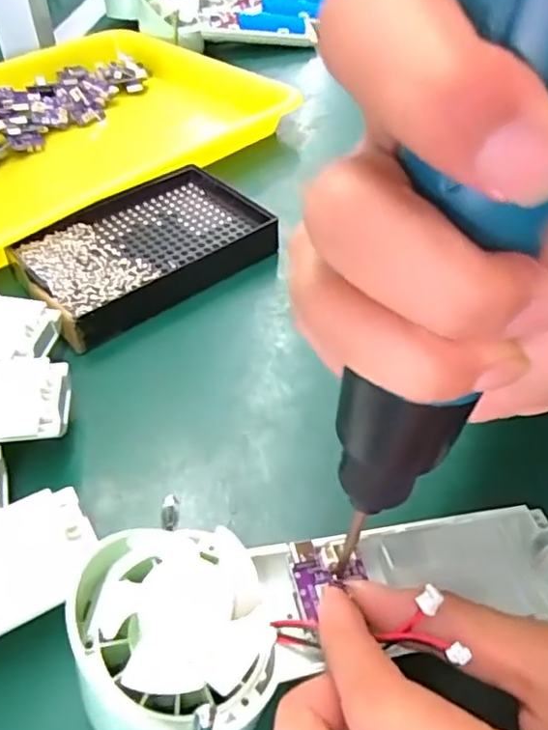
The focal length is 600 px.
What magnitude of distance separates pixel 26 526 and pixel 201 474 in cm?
7.5

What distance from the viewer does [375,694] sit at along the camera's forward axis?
153 mm

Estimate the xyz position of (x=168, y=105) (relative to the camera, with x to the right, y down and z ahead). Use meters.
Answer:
(-0.092, -0.227, 0.517)

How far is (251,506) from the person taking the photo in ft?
0.83

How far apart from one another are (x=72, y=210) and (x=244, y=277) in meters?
0.11

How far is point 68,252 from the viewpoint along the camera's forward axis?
0.34 metres

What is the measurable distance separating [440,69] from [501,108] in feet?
0.04

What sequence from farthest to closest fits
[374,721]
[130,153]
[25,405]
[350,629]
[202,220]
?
[130,153] > [202,220] > [25,405] > [350,629] > [374,721]

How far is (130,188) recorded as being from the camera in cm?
37.5

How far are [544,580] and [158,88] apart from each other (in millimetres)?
492

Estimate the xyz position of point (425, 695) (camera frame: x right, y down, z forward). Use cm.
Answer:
(3.6, 8.0, 15.1)

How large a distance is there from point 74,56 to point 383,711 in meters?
0.56

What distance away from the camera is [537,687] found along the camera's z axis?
0.16 meters

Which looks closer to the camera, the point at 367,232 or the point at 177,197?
the point at 367,232

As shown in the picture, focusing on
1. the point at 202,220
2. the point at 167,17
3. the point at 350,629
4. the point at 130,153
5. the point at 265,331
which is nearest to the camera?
the point at 350,629

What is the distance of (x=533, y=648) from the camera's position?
0.17m

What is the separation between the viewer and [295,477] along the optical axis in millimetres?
265

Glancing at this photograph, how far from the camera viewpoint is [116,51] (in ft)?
1.77

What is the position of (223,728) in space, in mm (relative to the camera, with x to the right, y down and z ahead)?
(-14, 100, 168)

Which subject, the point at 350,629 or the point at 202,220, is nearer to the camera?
the point at 350,629

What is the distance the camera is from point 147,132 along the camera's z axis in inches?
19.51

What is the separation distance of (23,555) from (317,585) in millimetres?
101

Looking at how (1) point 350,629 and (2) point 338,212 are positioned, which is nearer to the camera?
(2) point 338,212
